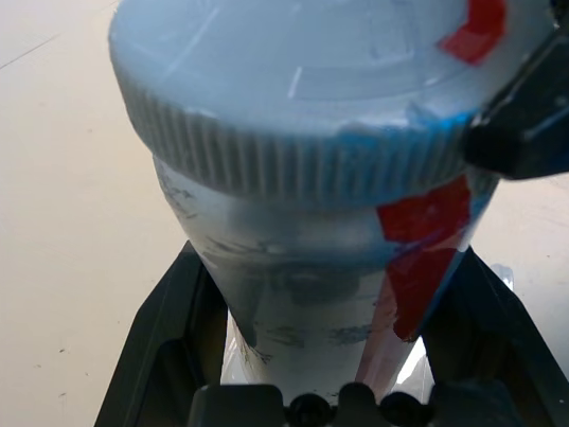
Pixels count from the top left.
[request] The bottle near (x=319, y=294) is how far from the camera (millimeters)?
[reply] About 71 mm.
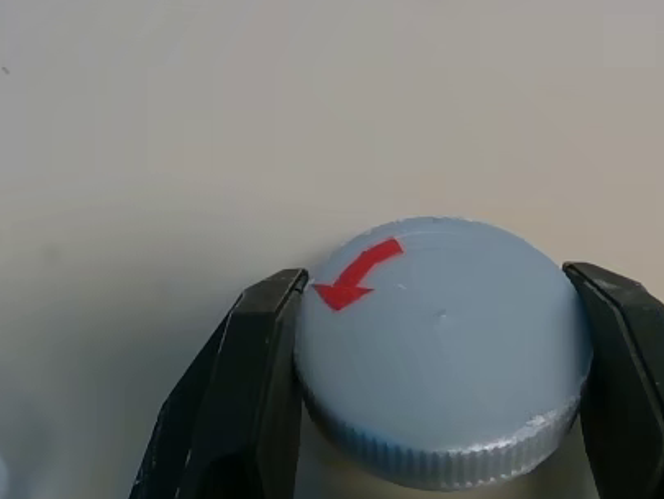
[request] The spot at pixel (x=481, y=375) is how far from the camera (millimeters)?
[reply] About 99 mm.
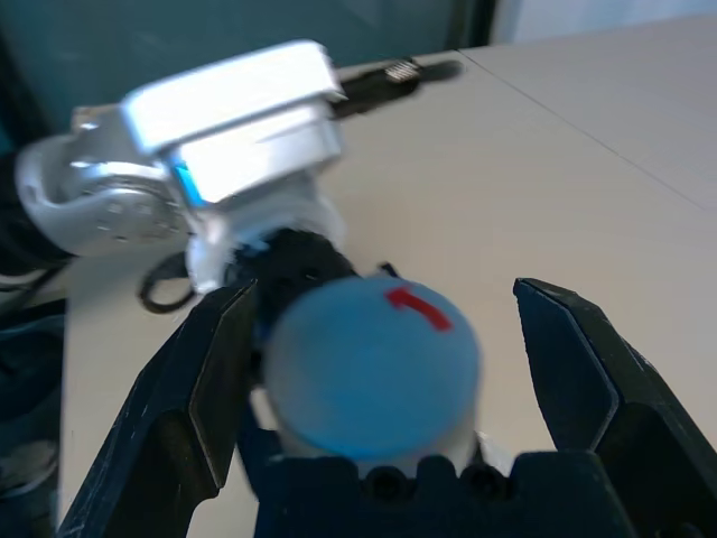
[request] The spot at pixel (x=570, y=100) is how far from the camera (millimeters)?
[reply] About 599 mm.
